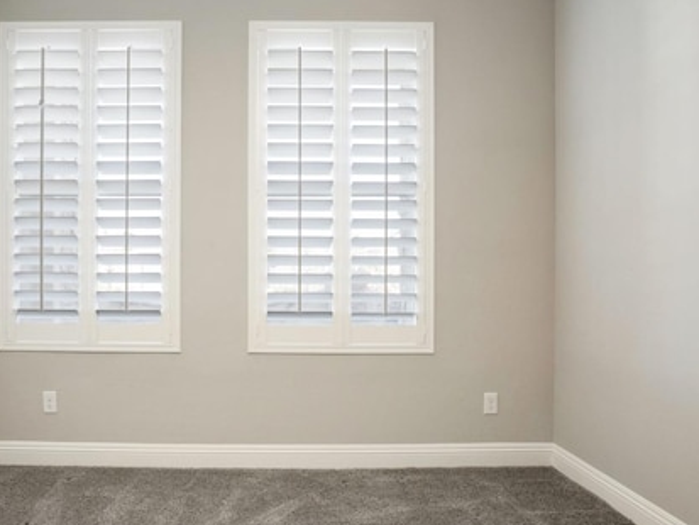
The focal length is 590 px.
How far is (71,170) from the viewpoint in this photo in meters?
3.29

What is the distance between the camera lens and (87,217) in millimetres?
3284

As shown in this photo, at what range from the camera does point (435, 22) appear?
355cm

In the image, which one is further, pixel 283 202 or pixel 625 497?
pixel 283 202

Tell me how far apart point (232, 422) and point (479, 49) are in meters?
2.62

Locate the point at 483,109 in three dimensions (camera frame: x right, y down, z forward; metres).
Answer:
(0.77, -0.89, 3.58)

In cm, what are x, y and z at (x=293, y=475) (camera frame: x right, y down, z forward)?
(-32, 120, 327)

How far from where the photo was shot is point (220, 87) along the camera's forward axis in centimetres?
342

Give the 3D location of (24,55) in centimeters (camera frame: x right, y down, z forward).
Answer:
(-189, -120, 331)

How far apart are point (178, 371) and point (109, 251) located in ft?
2.64

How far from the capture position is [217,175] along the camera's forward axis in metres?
3.40

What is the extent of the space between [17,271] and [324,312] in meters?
1.80

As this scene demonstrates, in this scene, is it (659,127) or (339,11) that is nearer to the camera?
(659,127)

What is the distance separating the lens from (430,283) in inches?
137

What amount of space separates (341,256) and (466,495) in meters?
1.44

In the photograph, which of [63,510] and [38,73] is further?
[38,73]

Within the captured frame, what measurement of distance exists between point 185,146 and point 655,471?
2.88 m

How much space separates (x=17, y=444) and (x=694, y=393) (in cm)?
344

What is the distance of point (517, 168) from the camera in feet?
11.8

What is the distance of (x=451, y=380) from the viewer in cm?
351

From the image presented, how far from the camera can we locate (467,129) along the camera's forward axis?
3.56 m
